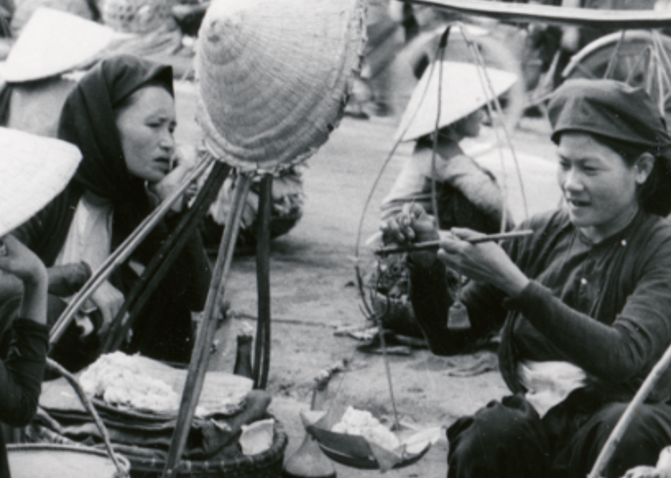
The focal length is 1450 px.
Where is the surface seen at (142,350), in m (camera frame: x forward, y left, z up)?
(4.46, 0.60, -0.35)

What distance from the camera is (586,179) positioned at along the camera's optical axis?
3.29 meters

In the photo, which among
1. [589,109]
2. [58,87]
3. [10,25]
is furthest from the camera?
[10,25]

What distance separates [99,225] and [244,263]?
8.90 ft

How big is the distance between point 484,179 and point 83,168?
179 cm

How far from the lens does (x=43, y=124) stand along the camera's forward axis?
5.58 metres

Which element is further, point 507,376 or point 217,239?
point 217,239

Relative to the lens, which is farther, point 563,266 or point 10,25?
point 10,25

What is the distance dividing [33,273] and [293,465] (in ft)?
3.14

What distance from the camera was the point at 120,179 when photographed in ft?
14.0

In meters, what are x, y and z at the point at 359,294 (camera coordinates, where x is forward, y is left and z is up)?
(6.40, -0.11, -0.25)

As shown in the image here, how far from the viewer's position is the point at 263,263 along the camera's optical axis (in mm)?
3935

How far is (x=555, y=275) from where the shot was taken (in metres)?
3.48

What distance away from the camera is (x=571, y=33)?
35.4 feet

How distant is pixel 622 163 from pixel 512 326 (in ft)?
1.61

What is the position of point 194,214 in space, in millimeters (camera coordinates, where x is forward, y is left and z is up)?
(3787, 368, 64)

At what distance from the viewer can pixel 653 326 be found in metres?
3.20

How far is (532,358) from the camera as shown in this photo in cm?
351

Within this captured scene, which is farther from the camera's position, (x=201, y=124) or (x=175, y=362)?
(x=175, y=362)

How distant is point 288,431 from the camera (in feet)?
15.8

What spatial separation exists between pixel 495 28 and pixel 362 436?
8185 millimetres

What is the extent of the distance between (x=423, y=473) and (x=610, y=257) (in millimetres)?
1460

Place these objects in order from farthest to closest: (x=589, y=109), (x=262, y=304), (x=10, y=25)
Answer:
(x=10, y=25) > (x=262, y=304) > (x=589, y=109)
